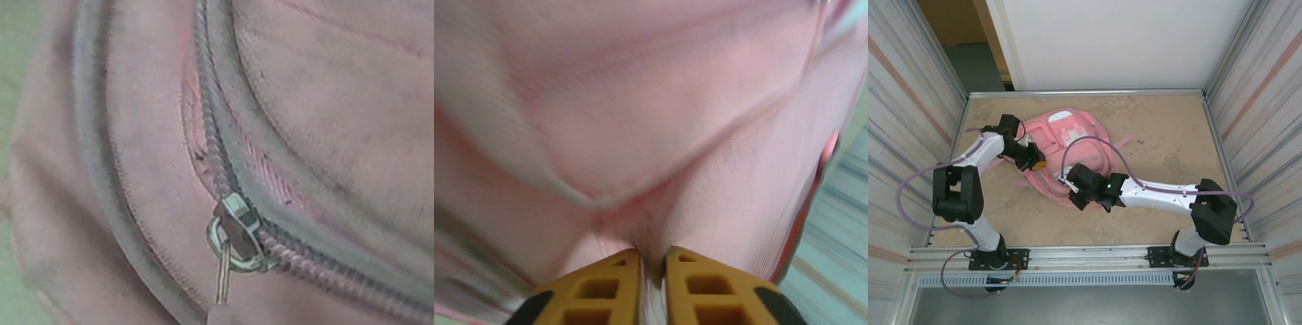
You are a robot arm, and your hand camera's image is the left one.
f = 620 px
Find the distance between pixel column 98, row 229 and the camera. -> 179mm
Where along the depth axis is pixel column 316, row 257, counting from the camera? -> 169mm
What's the spatial distance between pixel column 11, row 39 and pixel column 145, row 130? -> 68mm
What depth would a depth sensor at the camera report for pixel column 125, row 72? -> 189mm
Measure pixel column 147, row 319 to pixel column 213, row 169, straight line. -> 46mm
